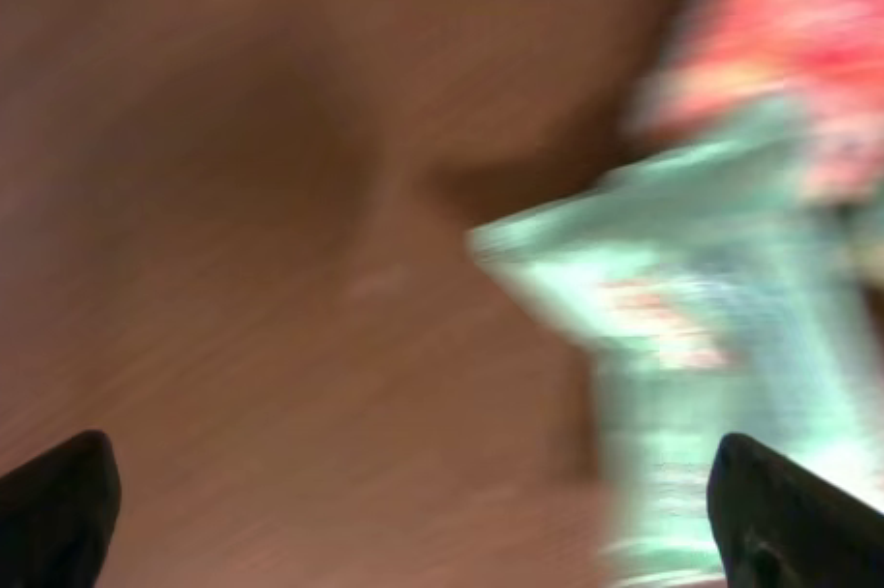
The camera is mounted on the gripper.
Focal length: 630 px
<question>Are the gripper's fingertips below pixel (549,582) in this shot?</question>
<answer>no</answer>
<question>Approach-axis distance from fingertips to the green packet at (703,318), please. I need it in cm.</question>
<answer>8.6</answer>
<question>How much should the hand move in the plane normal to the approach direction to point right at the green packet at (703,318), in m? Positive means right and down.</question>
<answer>+0.086, +0.026</answer>
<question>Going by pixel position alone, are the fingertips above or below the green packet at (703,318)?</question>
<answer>below</answer>
